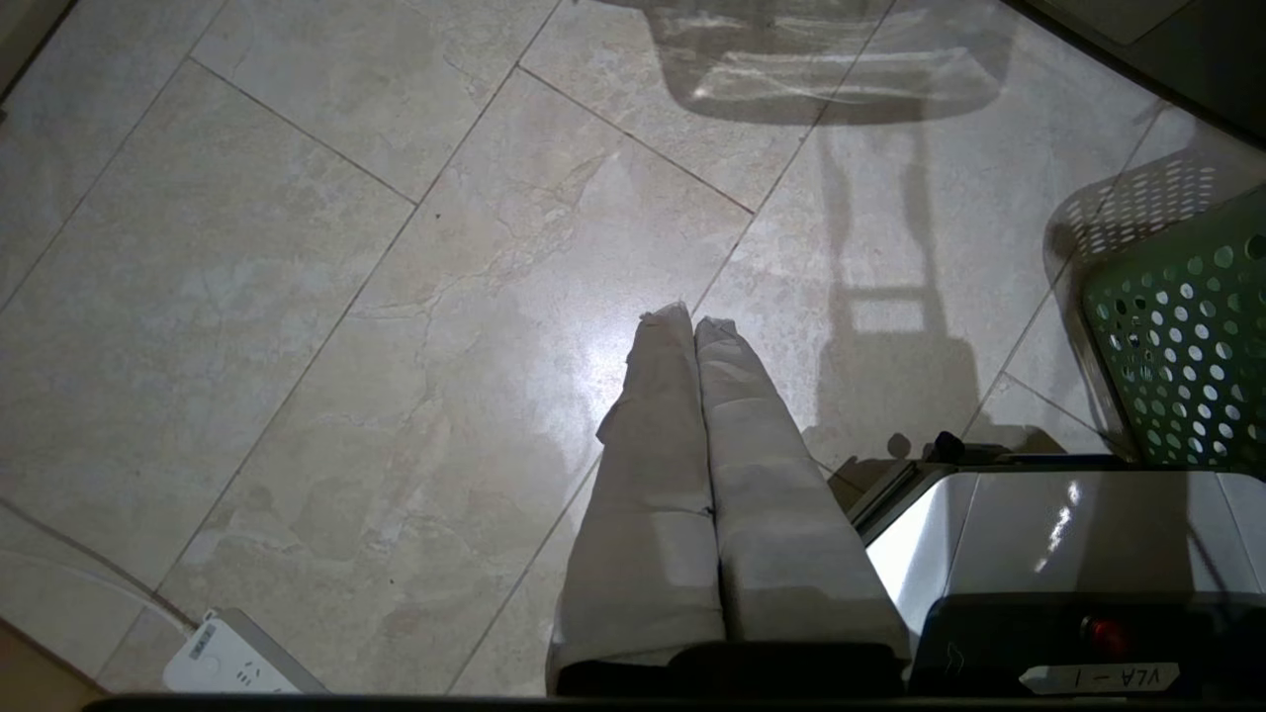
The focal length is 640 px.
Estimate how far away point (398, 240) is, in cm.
75.6
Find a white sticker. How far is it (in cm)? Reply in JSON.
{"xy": [1131, 675], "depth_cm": 48.1}
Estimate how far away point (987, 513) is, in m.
0.48
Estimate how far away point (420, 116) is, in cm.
76.5
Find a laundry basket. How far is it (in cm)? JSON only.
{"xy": [1171, 293], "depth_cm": 61.1}
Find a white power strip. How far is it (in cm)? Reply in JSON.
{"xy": [230, 661], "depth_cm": 71.2}
